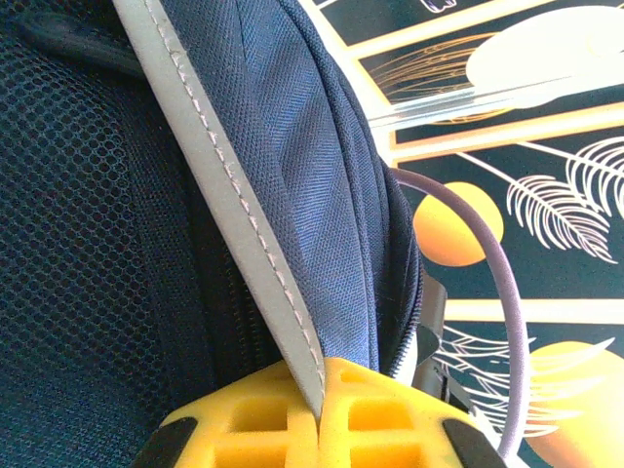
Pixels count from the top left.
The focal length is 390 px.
the spot at pixel x=114, y=166 z-depth ... 8.8 cm
the spot at pixel x=535, y=69 z-depth ... 71.5 cm
the spot at pixel x=538, y=203 z-depth ... 73.9 cm
the spot at pixel x=550, y=247 z-depth ... 72.3 cm
the spot at pixel x=54, y=303 z-depth ... 8.5 cm
the spot at pixel x=457, y=369 z-depth ... 78.0 cm
est. distance the spot at pixel x=54, y=303 to the spot at pixel x=114, y=166 ... 3.4 cm
